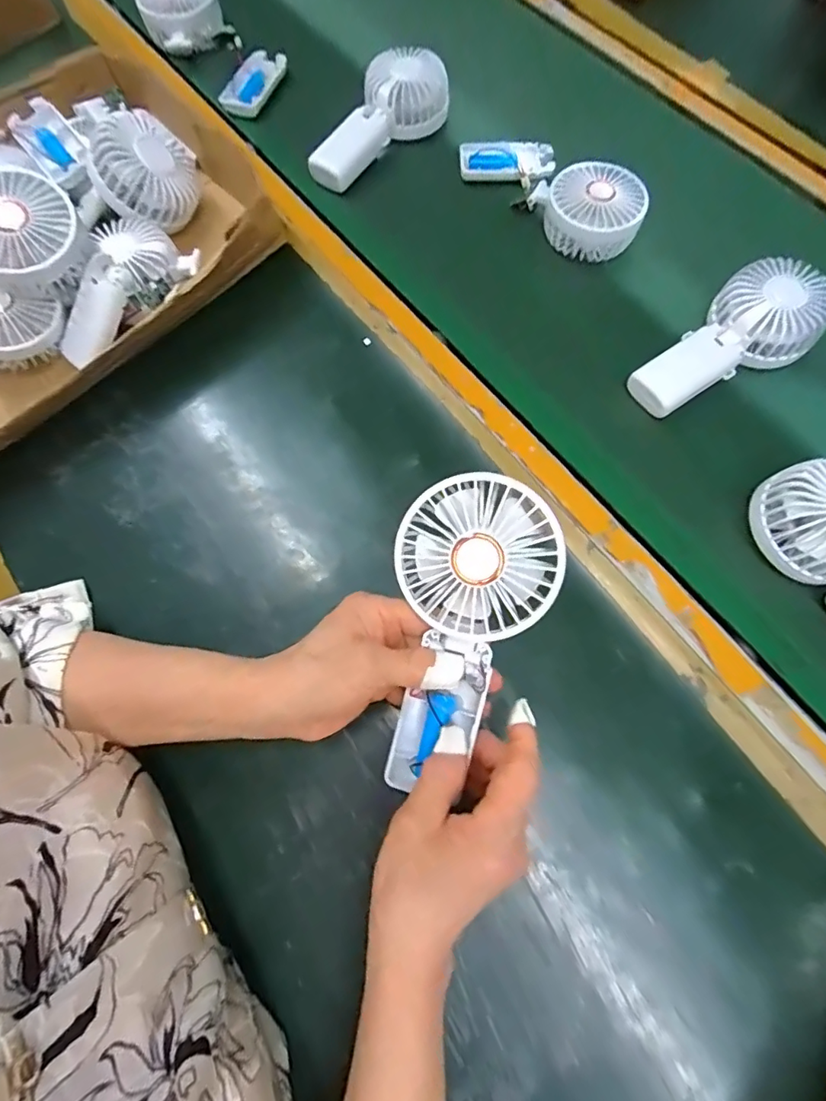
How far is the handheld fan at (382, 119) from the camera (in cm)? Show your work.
Edges: (430, 50), (336, 193)
True span ≈ 17.4 cm
Span in pixels = √((430 − 336)² + (193 − 50)²) = 171 px
Focal length ≈ 520 px
Distance from the camera = focal length × true span ÷ span in pixels = 520 × 17.4 ÷ 171 = 52.9 cm
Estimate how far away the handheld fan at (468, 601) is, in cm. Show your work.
Edges: (481, 472), (468, 756)
True span ≈ 15.9 cm
Span in pixels = √((481 − 468)² + (756 − 472)²) = 284 px
Distance from the camera = focal length × true span ÷ span in pixels = 520 × 15.9 ÷ 284 = 29.1 cm
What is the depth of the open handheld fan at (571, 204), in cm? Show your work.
Edges: (459, 162), (644, 220)
True span ≈ 18.6 cm
Span in pixels = √((644 − 459)² + (220 − 162)²) = 194 px
Distance from the camera = focal length × true span ÷ span in pixels = 520 × 18.6 ÷ 194 = 49.9 cm
